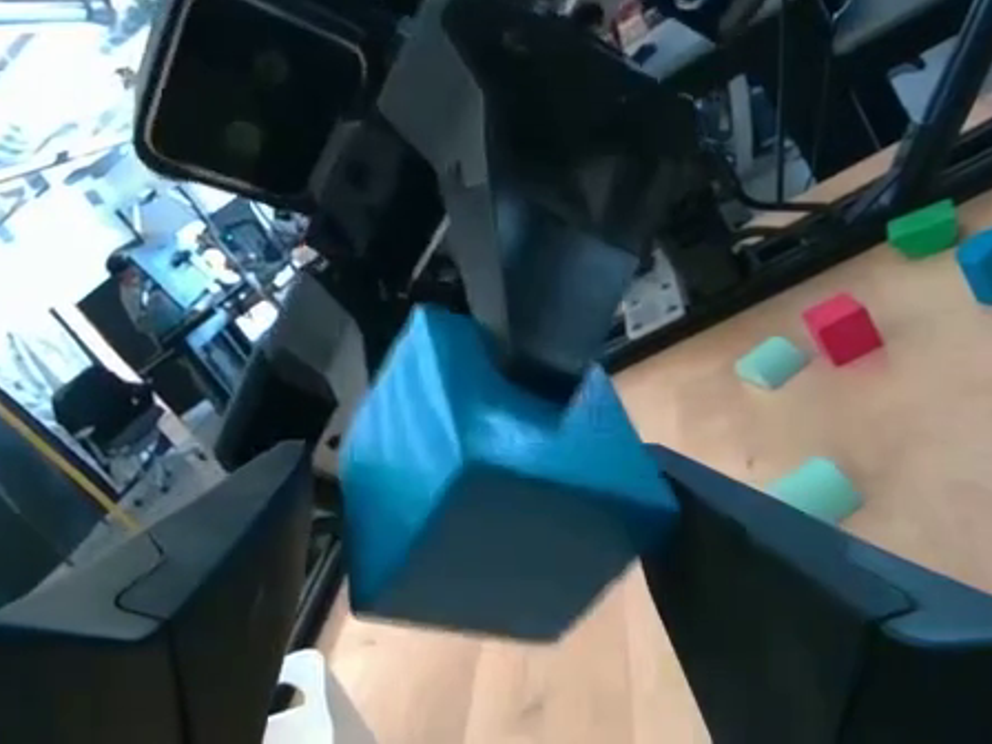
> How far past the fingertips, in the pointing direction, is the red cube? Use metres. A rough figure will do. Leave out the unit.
0.31
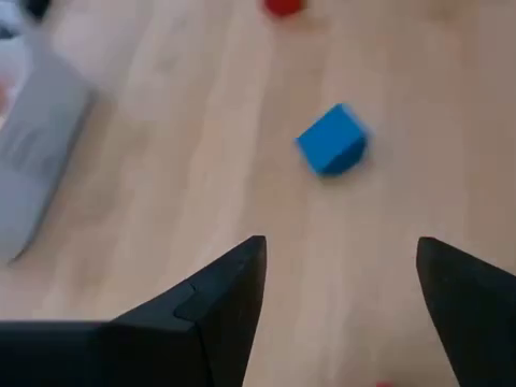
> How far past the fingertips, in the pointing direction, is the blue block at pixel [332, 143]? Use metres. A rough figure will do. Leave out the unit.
0.11
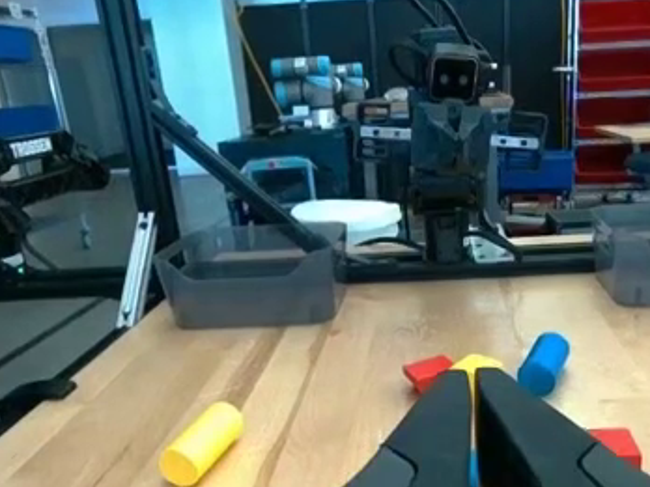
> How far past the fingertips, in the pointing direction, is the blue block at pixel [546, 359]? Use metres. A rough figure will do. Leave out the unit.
0.33
